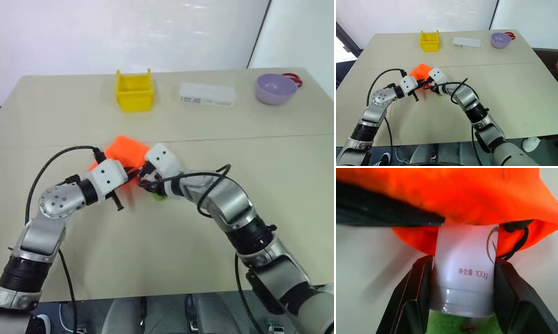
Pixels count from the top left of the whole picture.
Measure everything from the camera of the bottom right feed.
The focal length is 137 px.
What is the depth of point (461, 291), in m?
0.07
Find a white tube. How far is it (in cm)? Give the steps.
Pixel: (465, 279)
Endpoints: (461, 316), (467, 225)
Apparent size = sqrt((467 - 461)^2 + (316 - 225)^2) = 91 px
Physical size: about 4.9 cm
Distance = focal length * physical size / apparent size = 137 * 4.9 / 91 = 7.4 cm
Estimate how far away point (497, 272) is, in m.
0.08
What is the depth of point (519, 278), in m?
0.07
